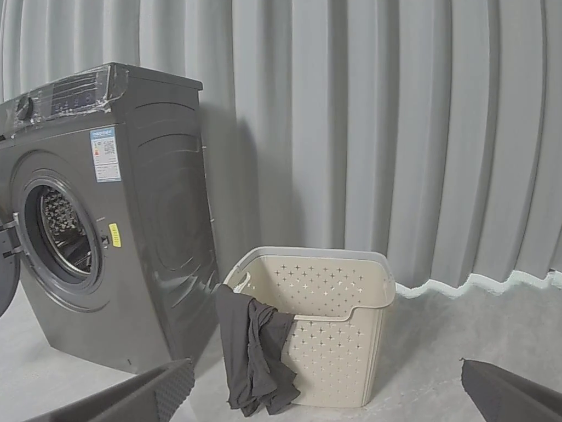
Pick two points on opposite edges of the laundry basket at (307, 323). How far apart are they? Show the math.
Real size: about 43.1 cm
Edge pixels: (304, 404), (311, 248)
Size in the image = sqrt((311 - 304)^2 + (404 - 248)^2) = 156 px
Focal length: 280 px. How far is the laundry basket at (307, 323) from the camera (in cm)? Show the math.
Distance from the camera = focal length * real size / size in the image = 280 * 43.1 / 156 = 77.4 cm
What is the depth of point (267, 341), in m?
0.58
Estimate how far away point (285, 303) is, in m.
0.88
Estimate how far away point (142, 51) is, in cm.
93.6
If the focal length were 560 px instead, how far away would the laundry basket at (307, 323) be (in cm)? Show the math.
Distance from the camera = focal length * real size / size in the image = 560 * 43.1 / 156 = 154.7 cm
